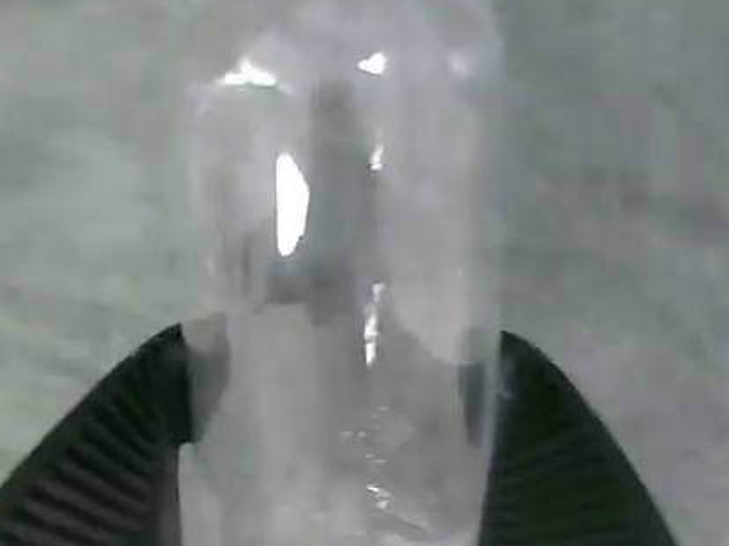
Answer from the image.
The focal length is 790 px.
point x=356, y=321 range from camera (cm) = 12.1
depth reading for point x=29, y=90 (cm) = 11.4
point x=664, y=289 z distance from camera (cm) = 12.7
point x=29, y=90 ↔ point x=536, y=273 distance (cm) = 8.1
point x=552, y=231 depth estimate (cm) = 12.2
